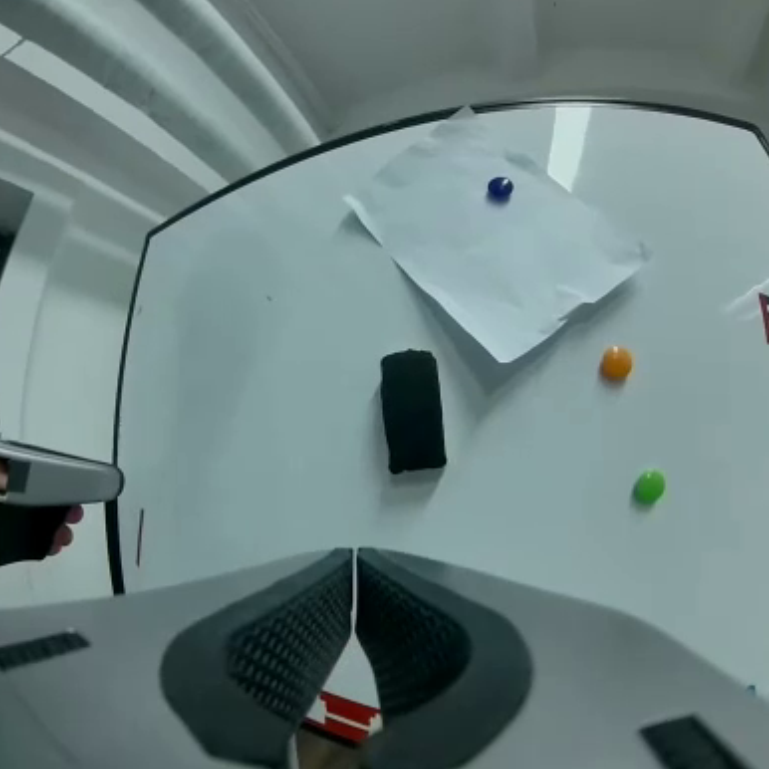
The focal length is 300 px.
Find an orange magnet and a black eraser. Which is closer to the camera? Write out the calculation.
Orange magnet: at (616, 361), depth ≈ 22.3 cm
Black eraser: at (409, 377), depth ≈ 27.3 cm
Comparison: 22.3 < 27.3
Closer to the camera: orange magnet
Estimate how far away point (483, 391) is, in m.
0.280
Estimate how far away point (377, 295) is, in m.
0.336
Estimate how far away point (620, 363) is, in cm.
22.1
